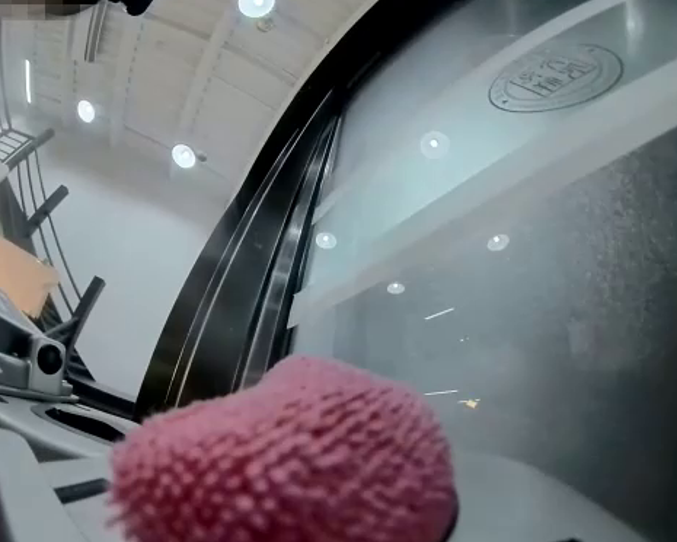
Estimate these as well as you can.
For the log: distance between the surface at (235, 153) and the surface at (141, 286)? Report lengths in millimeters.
3298 mm.
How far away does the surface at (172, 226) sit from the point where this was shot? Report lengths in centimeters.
411.9 cm.
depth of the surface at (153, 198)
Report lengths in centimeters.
399.9 cm.
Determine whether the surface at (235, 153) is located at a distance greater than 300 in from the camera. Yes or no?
No.
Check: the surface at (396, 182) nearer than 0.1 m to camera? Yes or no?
No.
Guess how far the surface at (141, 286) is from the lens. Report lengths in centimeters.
323.2 cm.
